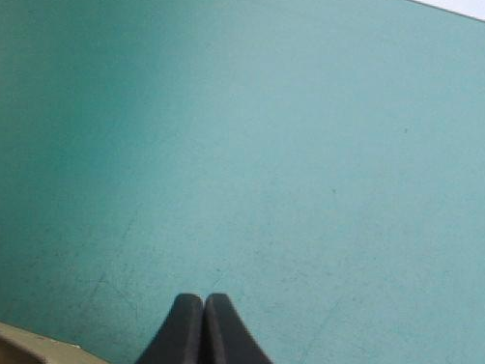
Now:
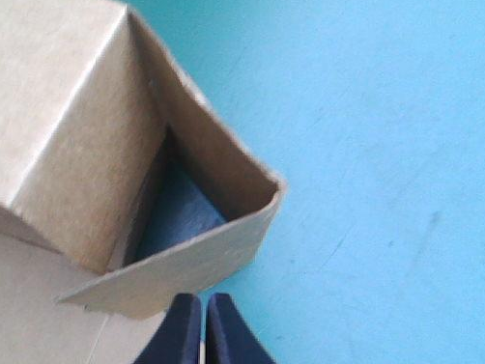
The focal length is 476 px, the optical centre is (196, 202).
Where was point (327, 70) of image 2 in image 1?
[220, 230]
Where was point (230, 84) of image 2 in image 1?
[124, 252]
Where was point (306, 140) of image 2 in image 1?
hidden
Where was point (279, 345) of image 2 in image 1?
out of view
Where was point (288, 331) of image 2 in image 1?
out of view
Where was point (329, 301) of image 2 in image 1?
out of view
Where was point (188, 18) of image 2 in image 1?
[76, 185]
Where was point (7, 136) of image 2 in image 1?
out of view
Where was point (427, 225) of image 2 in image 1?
out of view
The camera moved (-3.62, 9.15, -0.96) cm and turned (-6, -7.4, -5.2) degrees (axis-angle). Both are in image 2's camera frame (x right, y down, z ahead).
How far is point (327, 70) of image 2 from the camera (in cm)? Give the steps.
Match in image 1: (220, 230)
Lens distortion: small
With the camera's turn undone = (220, 230) rotated by (6, 7.4, 5.2) degrees = (282, 185)
Parallax in y = 185 - 70 = 115 px
Pixels from centre = 185 - 202 = -17 px
Depth = (focal length * move down - pixels from centre * move ahead) / parallax = (476 * 9.15 - (-17) * (-0.96)) / 115 = (4355.4 - 16.32) / 115 = 4339.08 / 115 = 37.7 cm
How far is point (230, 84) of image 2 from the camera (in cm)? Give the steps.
Match in image 1: (124, 252)
Lens distortion: small
With the camera's turn undone = (124, 252) rotated by (6, 7.4, 5.2) degrees = (184, 198)
Parallax in y = 198 - 84 = 114 px
Pixels from centre = 198 - 202 = -4 px
Depth = (focal length * move down - pixels from centre * move ahead) / parallax = (476 * 9.15 - (-4) * (-0.96)) / 114 = (4355.4 - 3.84) / 114 = 4351.56 / 114 = 38.2 cm
